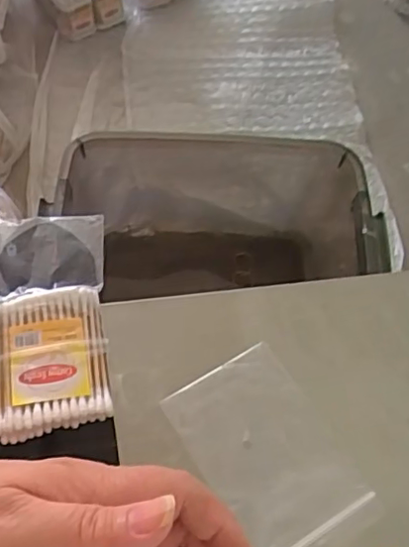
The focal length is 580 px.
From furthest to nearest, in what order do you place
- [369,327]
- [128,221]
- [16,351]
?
[128,221], [369,327], [16,351]

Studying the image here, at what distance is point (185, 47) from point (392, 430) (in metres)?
0.87

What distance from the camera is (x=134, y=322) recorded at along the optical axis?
319 millimetres

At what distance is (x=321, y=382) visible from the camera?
313mm

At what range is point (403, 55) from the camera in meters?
1.04

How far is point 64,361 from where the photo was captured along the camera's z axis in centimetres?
29.4

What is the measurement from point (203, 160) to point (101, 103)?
298mm

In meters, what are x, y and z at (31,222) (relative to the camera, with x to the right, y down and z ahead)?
(-0.104, -0.031, 0.342)

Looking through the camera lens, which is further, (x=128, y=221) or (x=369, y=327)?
(x=128, y=221)

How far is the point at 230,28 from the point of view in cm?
103.8

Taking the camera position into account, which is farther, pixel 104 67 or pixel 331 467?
pixel 104 67

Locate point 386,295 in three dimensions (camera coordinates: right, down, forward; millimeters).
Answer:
(102, 13, 335)

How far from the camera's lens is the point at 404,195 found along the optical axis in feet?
3.11

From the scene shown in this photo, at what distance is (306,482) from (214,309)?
10.2 cm

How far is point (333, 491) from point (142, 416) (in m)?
0.10

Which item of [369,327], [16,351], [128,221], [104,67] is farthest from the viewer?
[104,67]

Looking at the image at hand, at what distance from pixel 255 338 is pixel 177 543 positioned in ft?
0.39

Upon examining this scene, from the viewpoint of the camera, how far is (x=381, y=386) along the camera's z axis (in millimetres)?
315

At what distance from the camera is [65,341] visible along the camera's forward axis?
29.9cm

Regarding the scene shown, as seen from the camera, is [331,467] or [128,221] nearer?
[331,467]

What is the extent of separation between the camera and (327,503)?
0.934ft

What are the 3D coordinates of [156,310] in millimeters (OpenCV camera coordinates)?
(-27, 21, 325)

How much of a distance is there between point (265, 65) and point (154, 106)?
20.8 centimetres
